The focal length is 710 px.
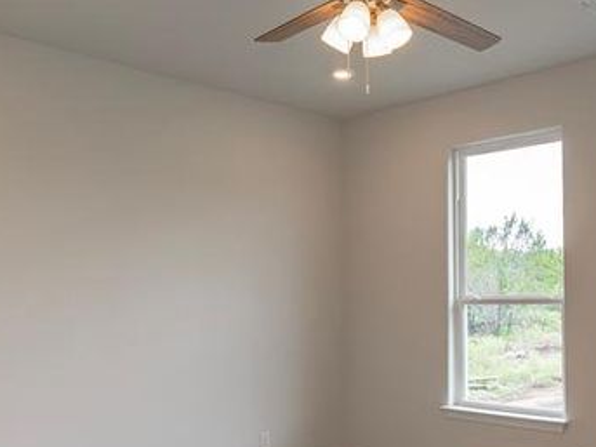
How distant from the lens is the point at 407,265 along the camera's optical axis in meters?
5.12

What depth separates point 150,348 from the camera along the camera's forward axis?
4591 millimetres

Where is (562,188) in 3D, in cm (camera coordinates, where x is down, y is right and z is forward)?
(-22, 164, 418)

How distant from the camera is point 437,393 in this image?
4.80 metres

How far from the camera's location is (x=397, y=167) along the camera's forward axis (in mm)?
5253

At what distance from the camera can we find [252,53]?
4299 mm

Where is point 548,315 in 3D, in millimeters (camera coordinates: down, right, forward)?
(587, 1608, 4278)

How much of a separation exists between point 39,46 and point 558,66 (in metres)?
2.99

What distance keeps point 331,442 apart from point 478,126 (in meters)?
2.62

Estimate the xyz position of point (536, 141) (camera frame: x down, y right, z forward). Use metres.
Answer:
(-0.53, 1.56, 4.46)

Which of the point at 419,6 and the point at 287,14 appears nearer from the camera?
the point at 419,6

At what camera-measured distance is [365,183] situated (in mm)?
5494

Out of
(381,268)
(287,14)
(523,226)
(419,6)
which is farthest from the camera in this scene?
(381,268)

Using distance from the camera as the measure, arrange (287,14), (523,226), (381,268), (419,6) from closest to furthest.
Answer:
1. (419,6)
2. (287,14)
3. (523,226)
4. (381,268)

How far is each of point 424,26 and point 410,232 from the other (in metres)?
2.46

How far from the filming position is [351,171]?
562 centimetres

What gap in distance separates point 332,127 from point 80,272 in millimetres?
2246

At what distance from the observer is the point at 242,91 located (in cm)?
508

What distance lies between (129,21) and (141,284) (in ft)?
5.08

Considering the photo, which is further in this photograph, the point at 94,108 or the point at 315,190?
the point at 315,190

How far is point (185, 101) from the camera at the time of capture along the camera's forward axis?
16.1 feet

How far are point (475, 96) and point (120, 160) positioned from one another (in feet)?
7.52
